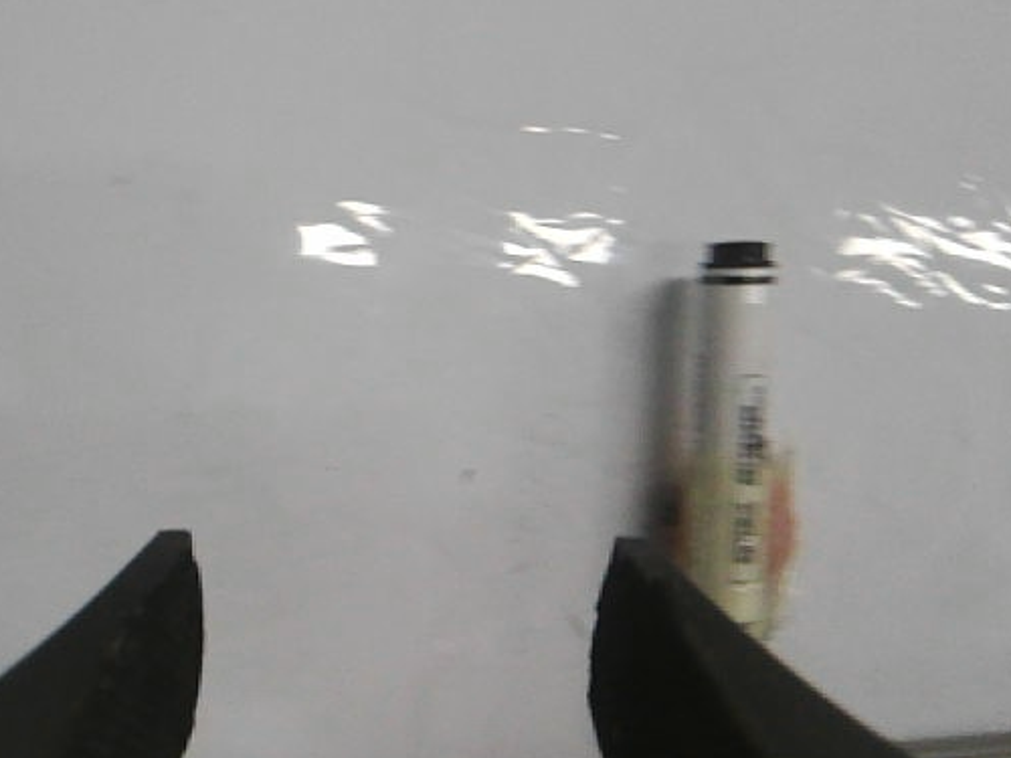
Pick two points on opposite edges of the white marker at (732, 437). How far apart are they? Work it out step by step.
True size ≈ 1.5 cm
Edges: (697, 437), (766, 438)
Apparent size = sqrt((766 - 697)^2 + (438 - 437)^2) = 69 px
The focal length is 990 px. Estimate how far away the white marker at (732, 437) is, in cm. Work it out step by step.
Distance = focal length * true size / apparent size = 990 * 1.5 / 69 = 21.5 cm
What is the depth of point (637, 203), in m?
0.229
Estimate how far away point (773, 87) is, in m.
0.231
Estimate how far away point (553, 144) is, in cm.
22.5
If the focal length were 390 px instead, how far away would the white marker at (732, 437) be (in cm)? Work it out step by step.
Distance = focal length * true size / apparent size = 390 * 1.5 / 69 = 8.5 cm
